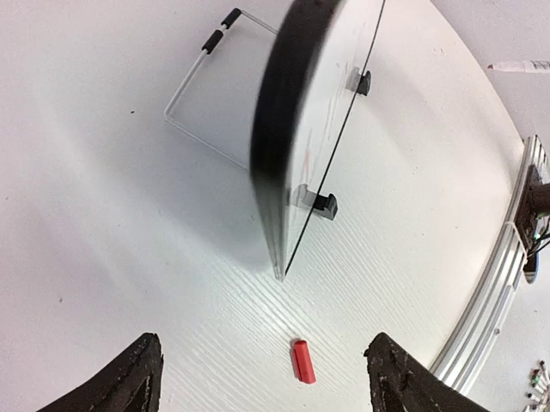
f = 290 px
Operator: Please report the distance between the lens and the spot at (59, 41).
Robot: 0.21 m
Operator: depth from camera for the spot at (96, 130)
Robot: 0.21 m
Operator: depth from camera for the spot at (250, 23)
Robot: 0.28 m
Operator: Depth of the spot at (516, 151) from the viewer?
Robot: 0.45 m
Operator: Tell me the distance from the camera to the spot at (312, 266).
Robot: 0.25 m
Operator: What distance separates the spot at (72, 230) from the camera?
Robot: 0.19 m
